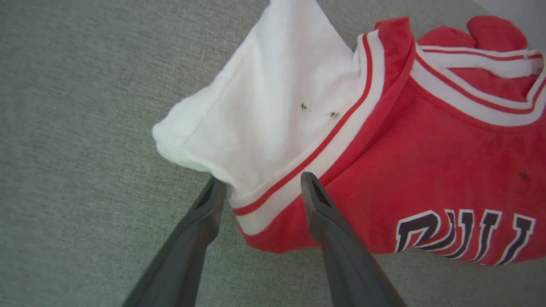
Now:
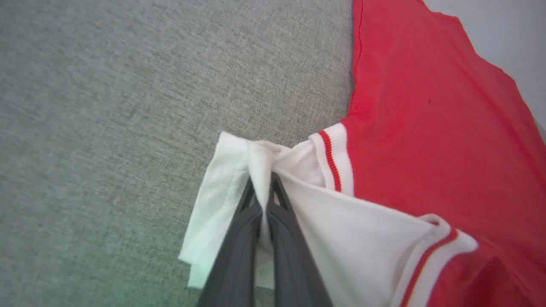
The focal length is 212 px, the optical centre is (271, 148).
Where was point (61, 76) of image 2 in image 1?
[75, 60]
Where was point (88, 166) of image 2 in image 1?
[103, 122]
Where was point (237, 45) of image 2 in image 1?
[205, 17]
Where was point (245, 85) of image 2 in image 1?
[215, 48]
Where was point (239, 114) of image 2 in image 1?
[212, 72]
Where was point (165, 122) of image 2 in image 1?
[154, 84]
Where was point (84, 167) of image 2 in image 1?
[101, 123]
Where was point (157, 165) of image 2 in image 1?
[152, 117]
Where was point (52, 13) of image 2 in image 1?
[60, 15]
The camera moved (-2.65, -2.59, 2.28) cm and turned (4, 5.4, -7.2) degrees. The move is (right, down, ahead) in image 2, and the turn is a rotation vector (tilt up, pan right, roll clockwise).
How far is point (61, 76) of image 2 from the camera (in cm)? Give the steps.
Match in image 1: (75, 60)
Lens distortion: too large to triangulate
Estimated depth ≈ 8.4 cm
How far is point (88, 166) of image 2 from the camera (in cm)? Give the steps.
Match in image 1: (103, 122)
Lens distortion: too large to triangulate
Estimated depth ≈ 8.2 cm
